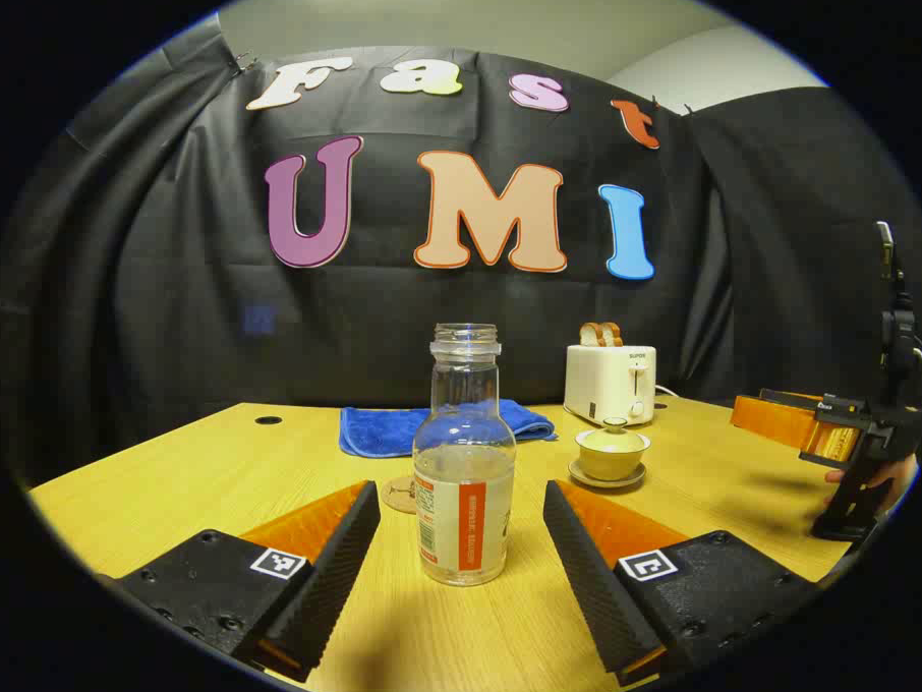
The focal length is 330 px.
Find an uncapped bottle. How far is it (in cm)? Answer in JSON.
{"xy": [463, 460], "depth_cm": 16.6}
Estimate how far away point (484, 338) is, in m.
0.181
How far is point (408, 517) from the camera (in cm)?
28.1
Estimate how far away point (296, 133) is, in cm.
59.1
